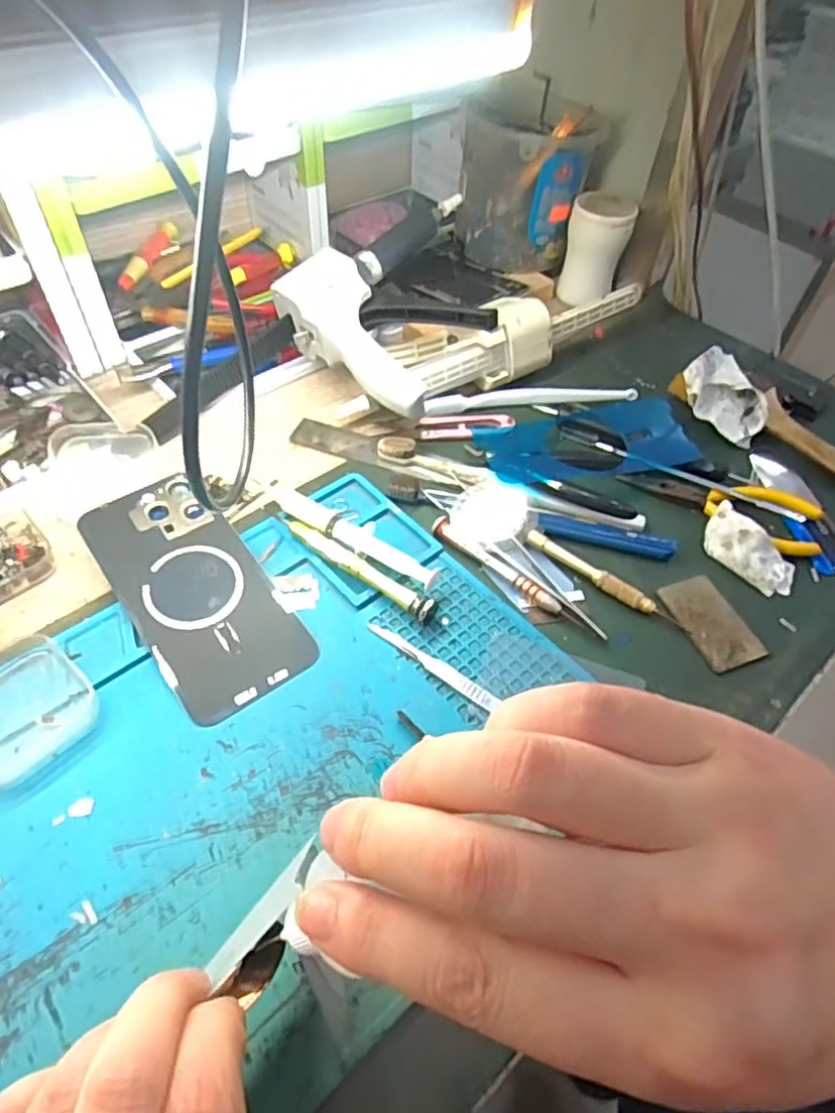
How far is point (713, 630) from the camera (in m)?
0.37
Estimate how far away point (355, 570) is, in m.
0.37
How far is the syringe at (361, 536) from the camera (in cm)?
39.4
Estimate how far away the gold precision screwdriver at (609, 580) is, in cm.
38.5
